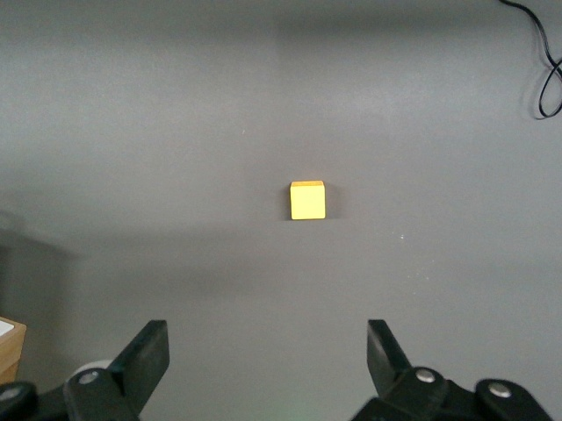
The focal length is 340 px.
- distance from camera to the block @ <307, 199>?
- Somewhere near 500 millimeters.
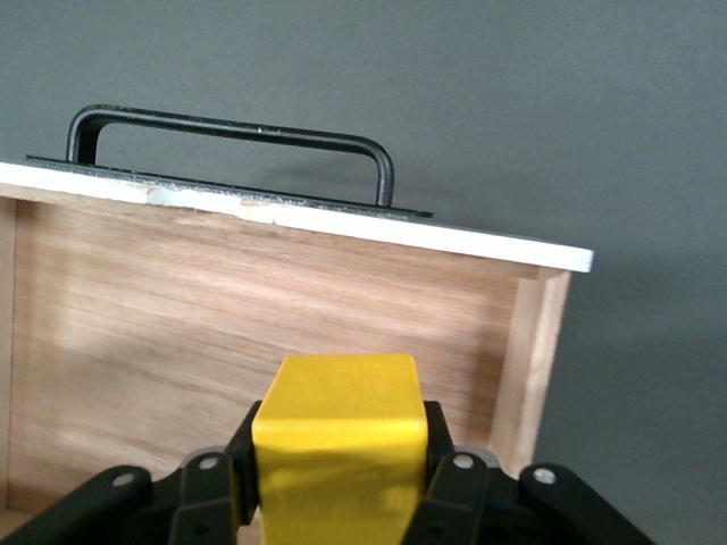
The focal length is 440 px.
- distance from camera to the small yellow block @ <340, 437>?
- Somewhere near 118 millimeters.
